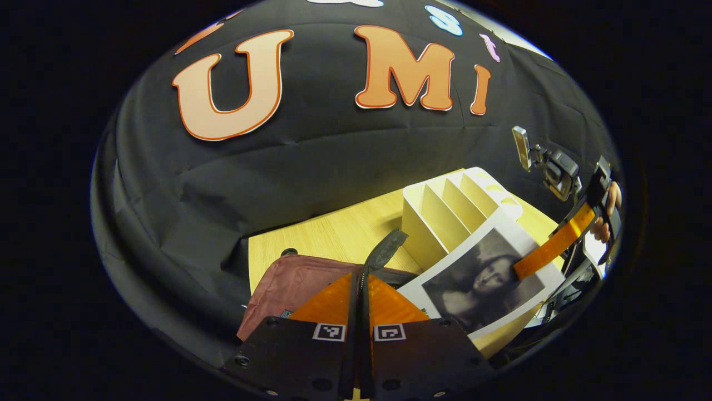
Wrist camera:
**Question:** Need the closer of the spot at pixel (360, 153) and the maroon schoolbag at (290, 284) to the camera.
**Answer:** The maroon schoolbag at (290, 284) is in front.

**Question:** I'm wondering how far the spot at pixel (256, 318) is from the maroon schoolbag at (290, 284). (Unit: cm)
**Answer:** It comes to 12.0 cm.

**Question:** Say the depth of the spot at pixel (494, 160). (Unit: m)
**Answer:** 0.936 m from the camera.

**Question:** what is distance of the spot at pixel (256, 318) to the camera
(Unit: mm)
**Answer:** 244 mm from the camera.

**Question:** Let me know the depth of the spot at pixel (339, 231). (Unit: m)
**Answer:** Close to 0.592 m.

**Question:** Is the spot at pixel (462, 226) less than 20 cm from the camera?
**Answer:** Nope

